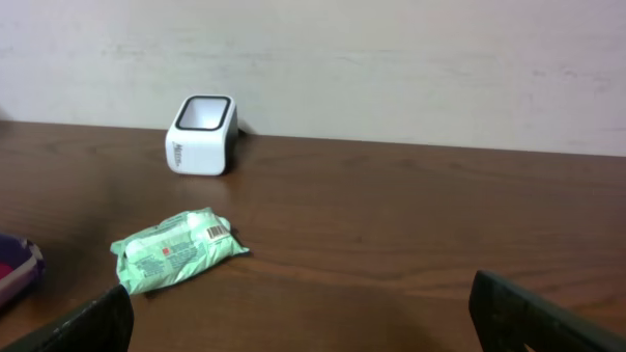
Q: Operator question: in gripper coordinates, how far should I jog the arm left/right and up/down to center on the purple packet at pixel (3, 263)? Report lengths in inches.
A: Move 9.5 inches to the left and 4.1 inches down.
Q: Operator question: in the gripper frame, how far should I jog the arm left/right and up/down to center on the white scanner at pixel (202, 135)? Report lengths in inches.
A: The alignment correction needed for the white scanner at pixel (202, 135) in the gripper's own frame is 5.0 inches to the left and 2.4 inches down.
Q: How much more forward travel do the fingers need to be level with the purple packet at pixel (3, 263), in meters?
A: Close to 0.152 meters.
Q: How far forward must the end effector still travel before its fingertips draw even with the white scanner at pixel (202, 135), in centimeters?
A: 38.4 centimeters.
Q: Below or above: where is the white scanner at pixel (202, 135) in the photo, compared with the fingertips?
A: In the photo, the white scanner at pixel (202, 135) is above the fingertips.
